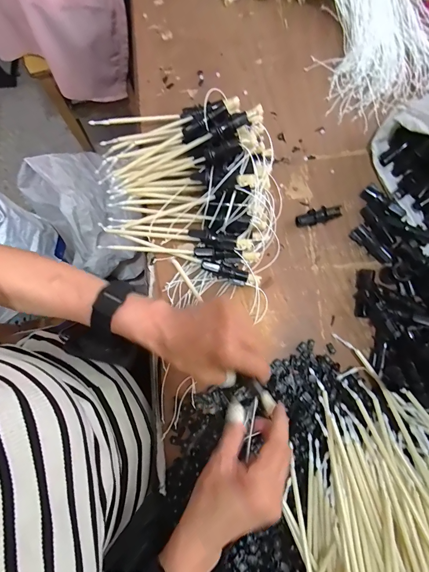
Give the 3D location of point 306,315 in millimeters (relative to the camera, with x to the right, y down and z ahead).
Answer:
(130, 41, 427)

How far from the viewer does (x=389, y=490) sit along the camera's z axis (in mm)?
325

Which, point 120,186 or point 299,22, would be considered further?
point 299,22

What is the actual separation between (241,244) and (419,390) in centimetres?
27.6

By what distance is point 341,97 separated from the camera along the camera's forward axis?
19.02 inches

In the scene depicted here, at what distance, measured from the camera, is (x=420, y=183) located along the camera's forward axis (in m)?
0.444

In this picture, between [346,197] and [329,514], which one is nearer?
[329,514]

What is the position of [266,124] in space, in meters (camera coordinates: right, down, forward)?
(0.082, -0.253, 0.473)

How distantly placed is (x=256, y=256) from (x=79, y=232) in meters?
0.464

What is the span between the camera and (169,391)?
0.395 meters

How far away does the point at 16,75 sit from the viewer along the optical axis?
1.273 m

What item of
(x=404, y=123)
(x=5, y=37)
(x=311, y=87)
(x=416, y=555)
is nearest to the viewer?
(x=416, y=555)

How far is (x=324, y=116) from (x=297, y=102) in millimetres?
50

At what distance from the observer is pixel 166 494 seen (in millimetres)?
371

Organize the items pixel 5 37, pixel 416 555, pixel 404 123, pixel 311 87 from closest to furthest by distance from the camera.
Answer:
pixel 416 555 < pixel 404 123 < pixel 311 87 < pixel 5 37

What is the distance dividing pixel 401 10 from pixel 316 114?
19.3 cm

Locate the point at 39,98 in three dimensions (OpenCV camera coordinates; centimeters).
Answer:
(-74.4, -79.6, 128.2)

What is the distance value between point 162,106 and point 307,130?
0.237 meters

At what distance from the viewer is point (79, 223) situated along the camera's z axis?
70.5 centimetres

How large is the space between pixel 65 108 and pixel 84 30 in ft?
0.845

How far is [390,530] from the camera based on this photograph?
12.37 inches

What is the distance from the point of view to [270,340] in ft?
1.375

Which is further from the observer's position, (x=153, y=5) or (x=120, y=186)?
(x=153, y=5)
